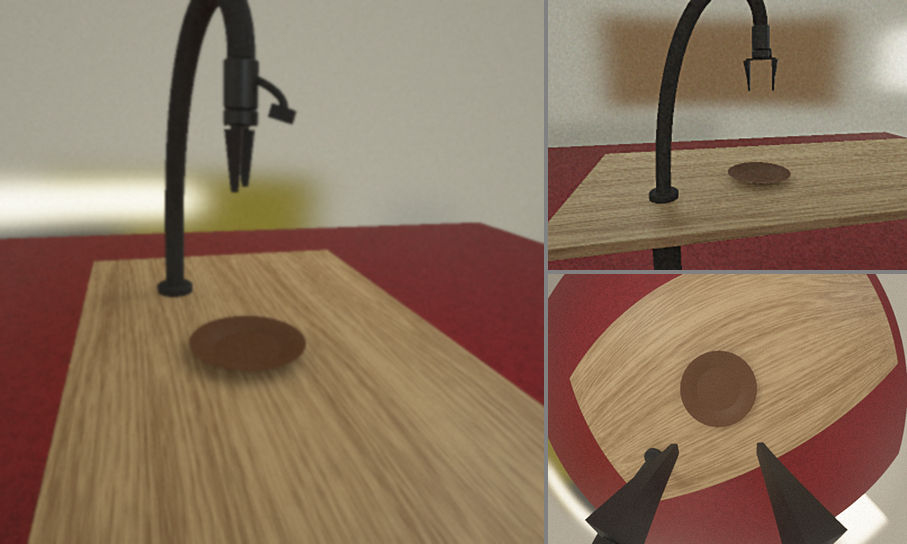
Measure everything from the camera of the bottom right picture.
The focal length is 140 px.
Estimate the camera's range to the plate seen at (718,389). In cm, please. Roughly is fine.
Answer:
43 centimetres.
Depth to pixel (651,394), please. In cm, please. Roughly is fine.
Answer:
42 centimetres.
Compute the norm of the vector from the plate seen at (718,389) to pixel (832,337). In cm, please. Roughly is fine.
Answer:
49 centimetres.
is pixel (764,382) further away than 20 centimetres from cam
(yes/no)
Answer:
Yes.
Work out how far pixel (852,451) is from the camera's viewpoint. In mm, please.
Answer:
1670 millimetres.
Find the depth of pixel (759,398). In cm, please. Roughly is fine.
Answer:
44 centimetres.
